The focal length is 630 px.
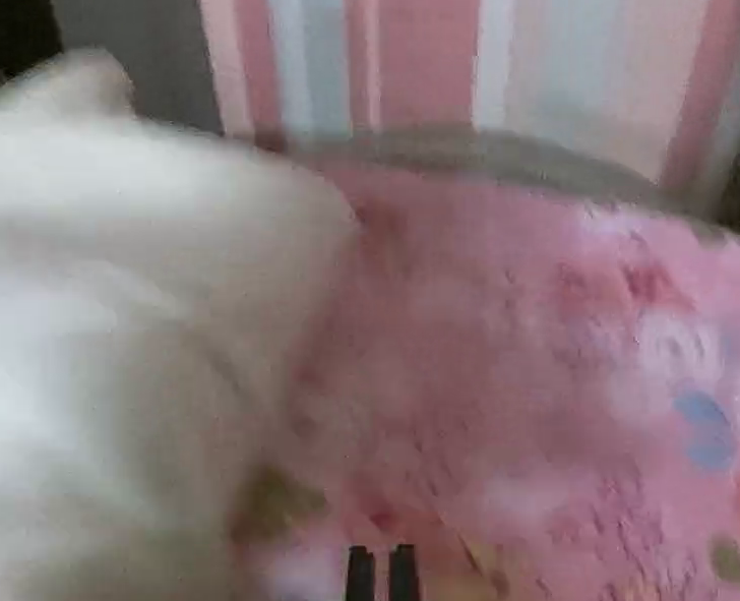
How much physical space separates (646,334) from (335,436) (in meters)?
0.119

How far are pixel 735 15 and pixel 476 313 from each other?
1.915 ft

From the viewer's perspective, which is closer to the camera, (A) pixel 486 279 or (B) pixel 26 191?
(B) pixel 26 191

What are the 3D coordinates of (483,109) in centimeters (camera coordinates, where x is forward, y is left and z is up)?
(72.9, -13.4, 23.4)

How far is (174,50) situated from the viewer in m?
0.660

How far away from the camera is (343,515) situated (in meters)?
0.169

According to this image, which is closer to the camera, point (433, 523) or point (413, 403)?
point (433, 523)

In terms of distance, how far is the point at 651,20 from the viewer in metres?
0.591

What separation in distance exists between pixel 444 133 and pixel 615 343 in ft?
1.935

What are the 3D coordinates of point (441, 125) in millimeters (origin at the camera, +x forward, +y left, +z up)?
(761, -88, 220)

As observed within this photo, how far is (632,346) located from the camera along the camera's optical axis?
210mm

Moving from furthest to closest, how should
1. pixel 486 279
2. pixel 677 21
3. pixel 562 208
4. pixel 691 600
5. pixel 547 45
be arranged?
pixel 547 45 → pixel 677 21 → pixel 562 208 → pixel 486 279 → pixel 691 600

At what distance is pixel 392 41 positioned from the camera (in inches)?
27.23

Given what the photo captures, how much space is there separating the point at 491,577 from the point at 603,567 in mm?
32

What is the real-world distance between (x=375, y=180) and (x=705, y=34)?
0.529 m

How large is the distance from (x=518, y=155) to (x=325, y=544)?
643 millimetres

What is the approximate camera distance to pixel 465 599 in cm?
14.9

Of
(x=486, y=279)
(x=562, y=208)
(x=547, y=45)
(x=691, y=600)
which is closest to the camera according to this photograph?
(x=691, y=600)

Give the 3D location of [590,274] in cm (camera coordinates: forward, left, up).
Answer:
(23.7, -8.6, 1.2)

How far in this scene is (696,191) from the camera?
0.722 meters

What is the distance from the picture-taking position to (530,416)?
0.190m

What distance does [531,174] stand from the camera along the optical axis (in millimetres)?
698
